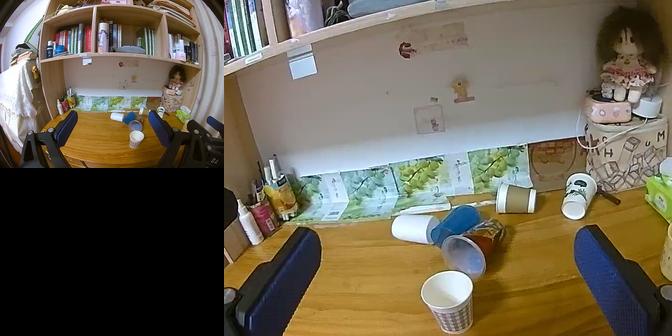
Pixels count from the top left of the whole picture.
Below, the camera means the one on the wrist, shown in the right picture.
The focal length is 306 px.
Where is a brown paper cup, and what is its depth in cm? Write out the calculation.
Position in the image: (515, 198)
Opposite edges: (496, 198), (536, 198)
Apparent size = 536 - 496 = 40 px
Real size ~ 8.6 cm
Distance = focal length * real size / apparent size = 306 * 8.6 / 40 = 65.8 cm
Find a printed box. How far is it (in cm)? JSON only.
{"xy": [626, 154], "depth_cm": 60.3}
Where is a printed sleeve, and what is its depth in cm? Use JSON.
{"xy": [472, 247], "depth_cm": 48.2}
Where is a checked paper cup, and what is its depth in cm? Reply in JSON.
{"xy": [449, 301], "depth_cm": 38.5}
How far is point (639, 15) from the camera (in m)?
0.566
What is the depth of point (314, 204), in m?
0.853
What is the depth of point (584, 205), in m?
0.566
